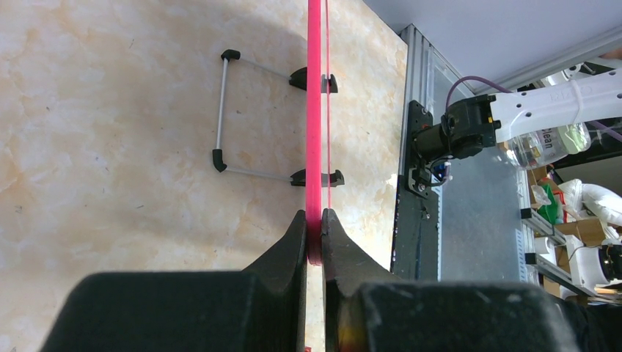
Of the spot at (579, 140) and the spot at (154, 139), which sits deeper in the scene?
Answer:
spot at (579, 140)
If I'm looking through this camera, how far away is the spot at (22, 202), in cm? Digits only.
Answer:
24.5
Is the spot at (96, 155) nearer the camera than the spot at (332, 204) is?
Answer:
yes
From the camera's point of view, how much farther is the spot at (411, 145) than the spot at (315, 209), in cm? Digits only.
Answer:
46.5
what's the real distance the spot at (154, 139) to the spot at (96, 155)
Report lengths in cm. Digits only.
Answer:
5.3
